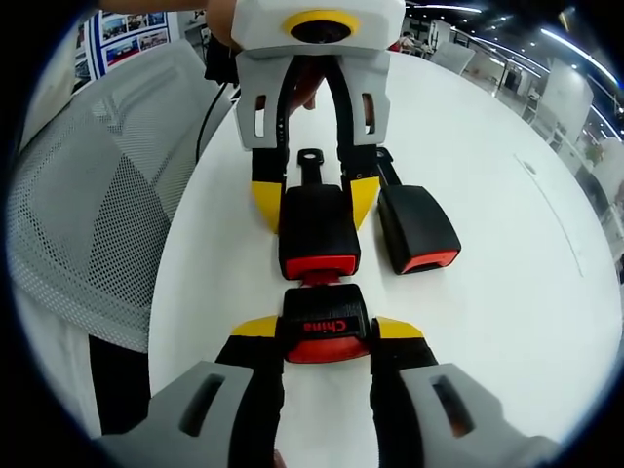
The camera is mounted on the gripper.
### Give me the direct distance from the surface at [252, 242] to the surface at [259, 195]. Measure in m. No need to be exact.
0.05 metres.

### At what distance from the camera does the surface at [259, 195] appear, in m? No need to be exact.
0.13 metres.

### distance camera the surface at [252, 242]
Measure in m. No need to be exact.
0.17 metres.

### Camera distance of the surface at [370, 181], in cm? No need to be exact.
14 centimetres.

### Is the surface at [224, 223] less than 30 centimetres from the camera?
Yes.

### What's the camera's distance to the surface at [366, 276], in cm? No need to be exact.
15 centimetres.

